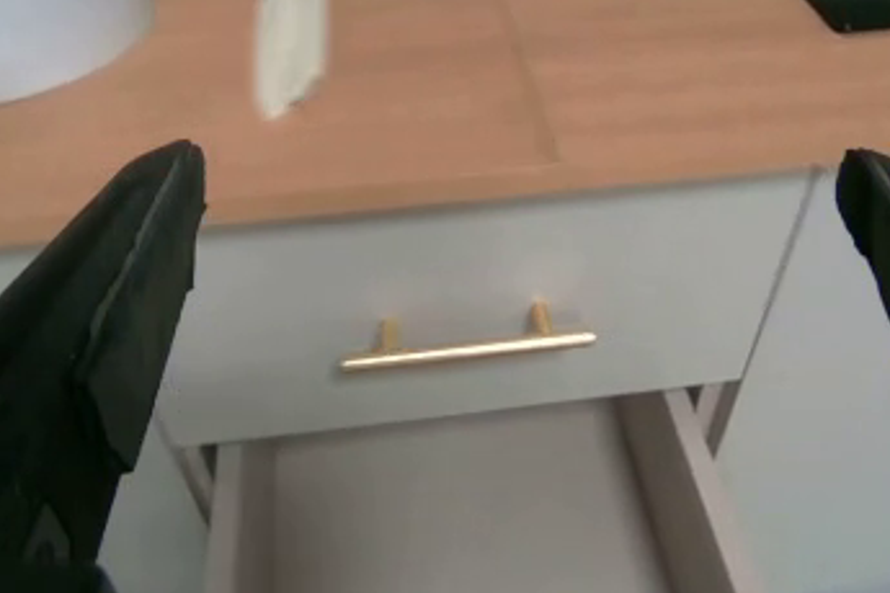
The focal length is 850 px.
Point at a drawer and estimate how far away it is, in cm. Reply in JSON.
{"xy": [530, 524], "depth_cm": 58.3}
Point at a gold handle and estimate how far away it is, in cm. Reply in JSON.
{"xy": [540, 339], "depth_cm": 42.4}
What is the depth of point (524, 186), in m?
0.36
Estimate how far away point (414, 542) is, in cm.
57.7
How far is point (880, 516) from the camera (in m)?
0.66
